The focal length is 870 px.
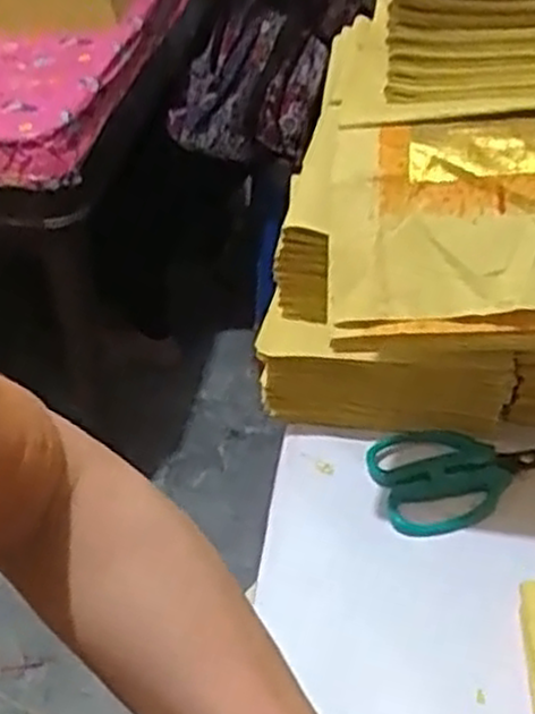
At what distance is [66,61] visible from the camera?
4.902 ft

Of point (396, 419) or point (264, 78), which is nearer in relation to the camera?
point (396, 419)

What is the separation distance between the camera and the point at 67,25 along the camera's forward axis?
159.6 centimetres

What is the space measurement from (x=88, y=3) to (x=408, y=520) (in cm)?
127.2

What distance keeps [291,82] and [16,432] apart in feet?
4.529

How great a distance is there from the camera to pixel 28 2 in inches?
64.37

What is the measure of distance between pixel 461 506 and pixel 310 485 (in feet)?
0.328

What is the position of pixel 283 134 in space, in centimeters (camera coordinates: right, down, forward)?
(3.0, -41.3, 168.6)

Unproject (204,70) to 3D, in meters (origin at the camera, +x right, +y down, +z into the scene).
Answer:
(-0.125, -0.558, 1.779)

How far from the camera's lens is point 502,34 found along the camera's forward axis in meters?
0.511

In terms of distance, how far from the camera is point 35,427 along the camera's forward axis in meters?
0.314

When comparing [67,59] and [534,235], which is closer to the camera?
[534,235]

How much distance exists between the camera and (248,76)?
1.699m

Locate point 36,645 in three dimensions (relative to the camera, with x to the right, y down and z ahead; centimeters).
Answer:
(-41.7, 52.0, 152.1)

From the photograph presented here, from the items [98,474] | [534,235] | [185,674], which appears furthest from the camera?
[534,235]

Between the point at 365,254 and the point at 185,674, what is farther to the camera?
the point at 365,254

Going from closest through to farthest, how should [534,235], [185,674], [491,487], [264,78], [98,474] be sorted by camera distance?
[185,674] < [98,474] < [534,235] < [491,487] < [264,78]

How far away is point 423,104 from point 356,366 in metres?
0.167

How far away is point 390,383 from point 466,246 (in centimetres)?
14.7

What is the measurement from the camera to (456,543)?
531 millimetres

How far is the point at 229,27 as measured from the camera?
5.399 feet

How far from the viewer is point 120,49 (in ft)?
5.031

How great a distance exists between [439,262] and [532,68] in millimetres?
130
